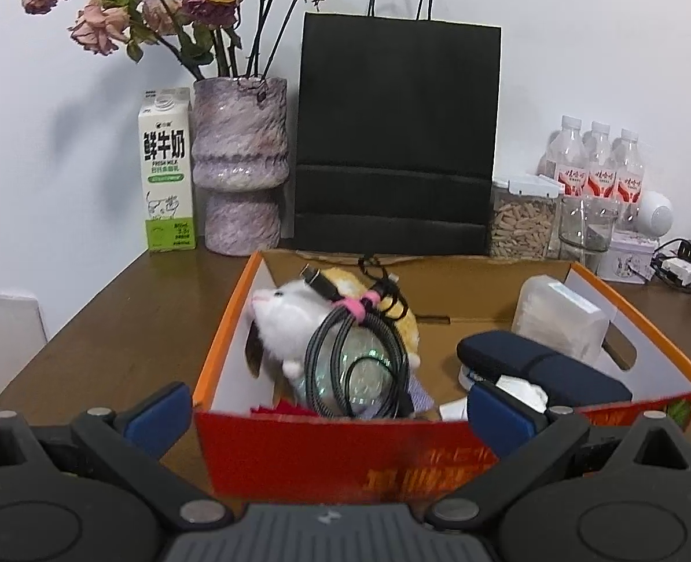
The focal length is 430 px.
Distance of the spot at (630, 308) from the lens? Tell me briefly.
I'd estimate 31.9 cm.
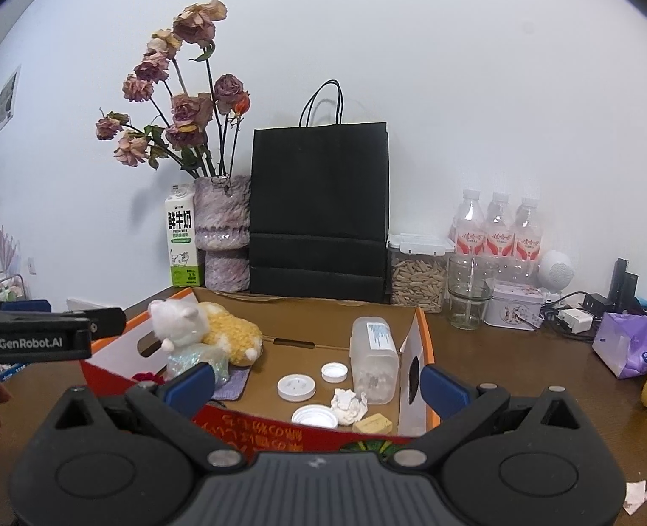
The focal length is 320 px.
Distance of the spot at (273, 259) from the lens? Tell me briefly.
I'd estimate 59.0 cm.
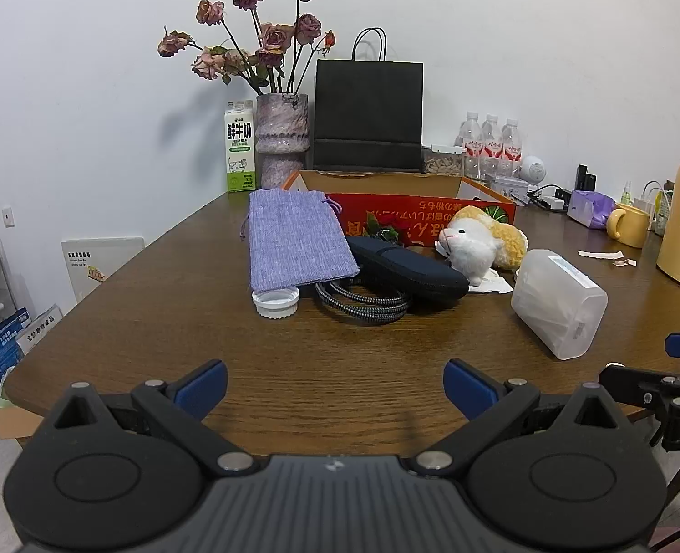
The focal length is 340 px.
Distance of the spot at (338, 433) from the lens? Tell me briefly.
I'd estimate 17.8 cm.
